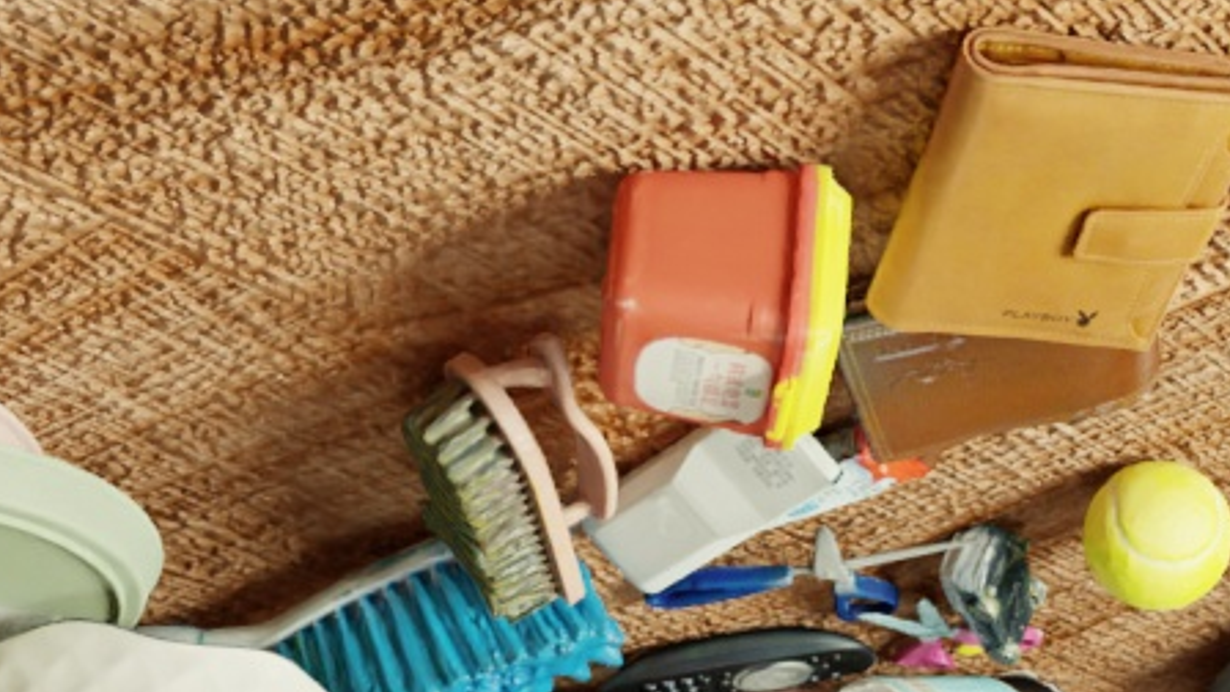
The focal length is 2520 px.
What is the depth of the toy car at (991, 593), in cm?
117.1
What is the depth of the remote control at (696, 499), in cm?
103.1
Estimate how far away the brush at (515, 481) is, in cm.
97.6
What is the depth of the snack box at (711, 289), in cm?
86.0
